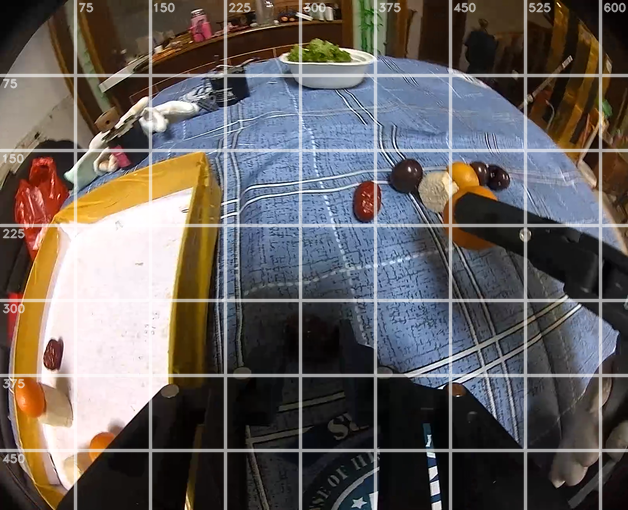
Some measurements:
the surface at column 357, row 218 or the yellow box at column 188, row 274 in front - The yellow box at column 188, row 274
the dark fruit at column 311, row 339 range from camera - 11 cm
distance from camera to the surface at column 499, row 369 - 11 cm
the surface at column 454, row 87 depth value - 32 cm
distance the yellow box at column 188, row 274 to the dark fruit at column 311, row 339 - 7 cm
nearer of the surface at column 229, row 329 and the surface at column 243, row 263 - The surface at column 229, row 329
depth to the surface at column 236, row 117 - 26 cm
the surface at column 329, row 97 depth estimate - 28 cm
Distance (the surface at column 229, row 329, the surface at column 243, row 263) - 4 cm
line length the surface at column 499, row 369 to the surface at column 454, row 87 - 49 cm
